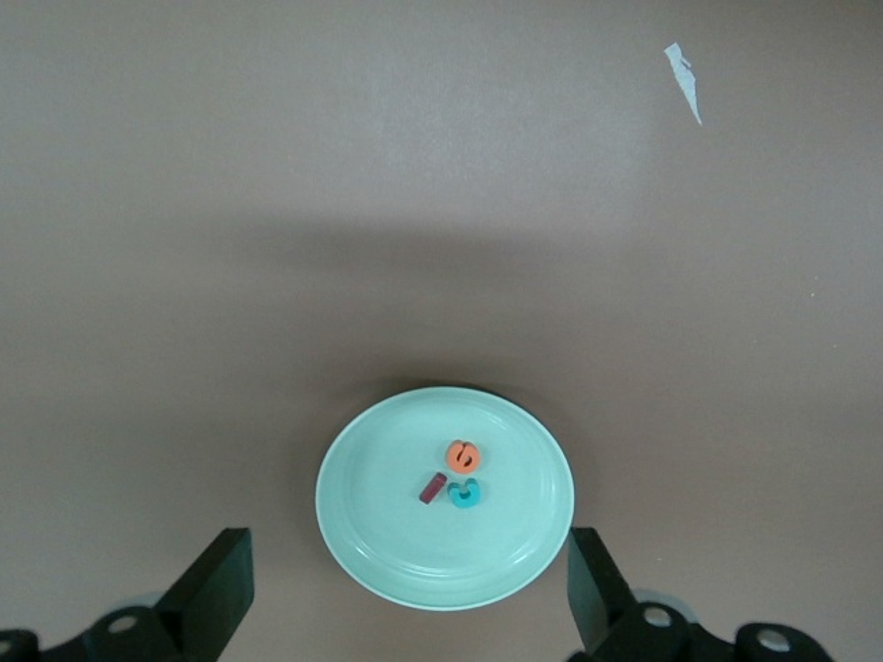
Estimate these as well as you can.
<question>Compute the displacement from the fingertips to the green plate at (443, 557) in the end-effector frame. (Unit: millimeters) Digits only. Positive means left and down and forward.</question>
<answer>(-8, 145, 266)</answer>
